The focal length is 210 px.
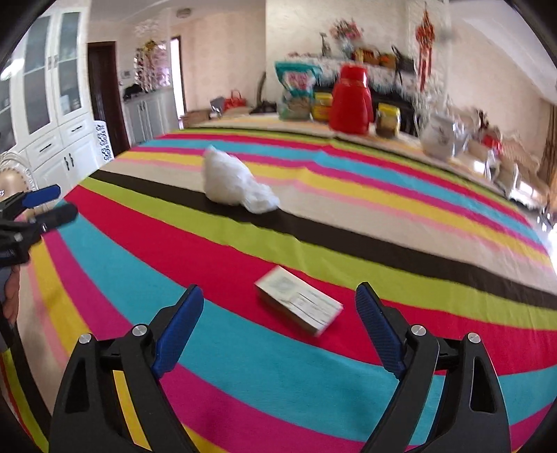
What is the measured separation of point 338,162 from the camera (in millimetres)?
414

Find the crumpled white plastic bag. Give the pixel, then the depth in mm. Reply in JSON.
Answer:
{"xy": [237, 185], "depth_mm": 270}

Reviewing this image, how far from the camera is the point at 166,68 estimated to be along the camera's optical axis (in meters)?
2.22

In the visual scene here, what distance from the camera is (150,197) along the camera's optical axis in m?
0.32

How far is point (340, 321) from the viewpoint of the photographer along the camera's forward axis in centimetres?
16.5

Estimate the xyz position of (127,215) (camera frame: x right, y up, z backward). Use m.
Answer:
(-0.247, 0.024, -0.282)

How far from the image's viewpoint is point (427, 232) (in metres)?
0.25

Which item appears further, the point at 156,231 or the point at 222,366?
the point at 156,231

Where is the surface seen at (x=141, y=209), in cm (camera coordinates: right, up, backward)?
(-22.3, 3.3, -29.4)

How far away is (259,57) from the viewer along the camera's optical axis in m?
2.86

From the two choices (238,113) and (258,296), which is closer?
(258,296)

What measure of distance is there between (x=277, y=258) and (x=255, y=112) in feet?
8.07

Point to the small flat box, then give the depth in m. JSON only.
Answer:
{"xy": [298, 306], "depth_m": 0.161}

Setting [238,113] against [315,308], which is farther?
[238,113]

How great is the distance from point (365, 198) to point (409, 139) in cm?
55.9

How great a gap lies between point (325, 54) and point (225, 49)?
218.2 cm

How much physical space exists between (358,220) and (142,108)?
3.53 metres

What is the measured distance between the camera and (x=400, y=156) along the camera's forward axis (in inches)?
18.71

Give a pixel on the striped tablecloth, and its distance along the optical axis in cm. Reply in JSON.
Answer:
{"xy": [244, 366], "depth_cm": 13.5}

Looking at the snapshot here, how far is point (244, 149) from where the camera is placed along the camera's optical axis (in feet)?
1.55
